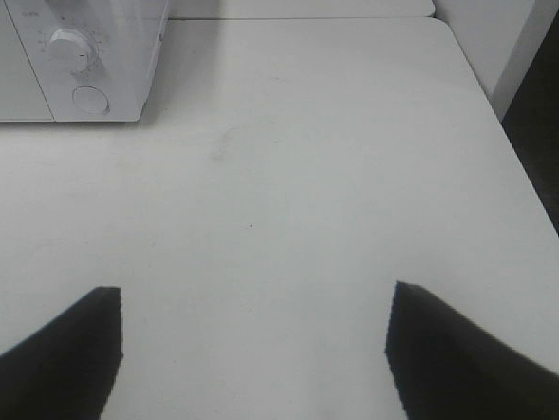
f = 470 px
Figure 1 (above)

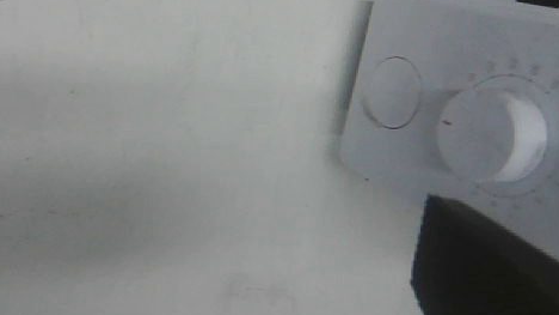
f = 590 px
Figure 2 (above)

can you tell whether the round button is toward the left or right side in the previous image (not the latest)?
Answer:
Left.
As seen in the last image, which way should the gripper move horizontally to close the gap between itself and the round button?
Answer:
Right.
